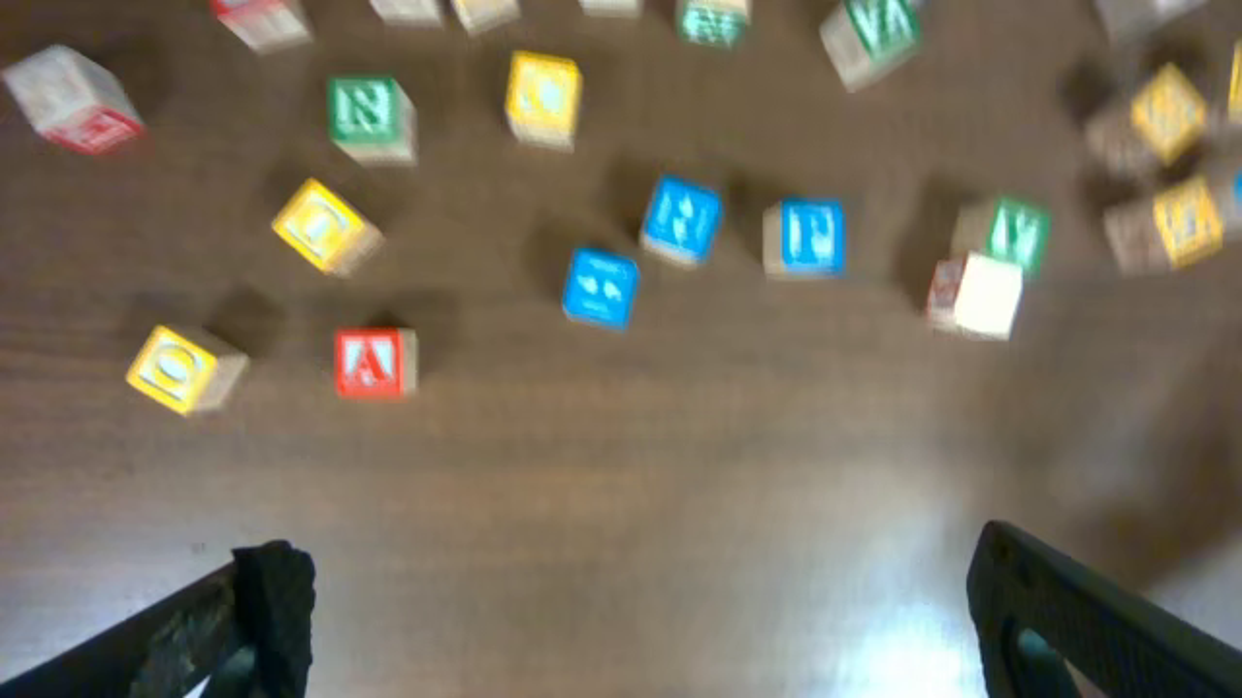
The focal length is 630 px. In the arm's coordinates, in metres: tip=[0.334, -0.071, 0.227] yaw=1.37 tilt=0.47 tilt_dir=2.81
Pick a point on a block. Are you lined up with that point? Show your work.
Block: at (187, 367)
Spot straight below the gripper: (587, 419)
Gap right in the picture: about -0.184 m
Gap up in the picture: about 0.026 m
Picture right, in the arm's axes = (cos(yaw), sin(yaw)) = (cos(1.37), sin(1.37)) = (0.199, 0.980)
Picture up, in the arm's axes = (-sin(yaw), cos(yaw)) = (-0.980, 0.199)
Move = gap right * picture right + gap up * picture up = -0.184 * (0.199, 0.980) + 0.026 * (-0.980, 0.199) = (-0.062, -0.175) m
Goal = tip + move = (0.334, -0.071) + (-0.062, -0.175) = (0.272, -0.246) m
Length of the move = sqrt((-0.062)^2 + (-0.175)^2) = 0.186 m
Lined up (within 0.02 m)? 0.186 >= 0.02, so no
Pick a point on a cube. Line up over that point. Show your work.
Cube: at (70, 97)
Spot straight below the gripper: (587, 419)
Gap right in the picture: about -0.234 m
Gap up in the picture: about 0.147 m
Picture right, in the arm's axes = (cos(yaw), sin(yaw)) = (cos(1.37), sin(1.37)) = (0.199, 0.980)
Picture up, in the arm's axes = (-sin(yaw), cos(yaw)) = (-0.980, 0.199)
Move = gap right * picture right + gap up * picture up = -0.234 * (0.199, 0.980) + 0.147 * (-0.980, 0.199) = (-0.191, -0.200) m
Goal = tip + move = (0.334, -0.071) + (-0.191, -0.200) = (0.143, -0.271) m
Length of the move = sqrt((-0.191)^2 + (-0.200)^2) = 0.277 m
Already lined up (within 0.02 m)? 0.277 >= 0.02, so no
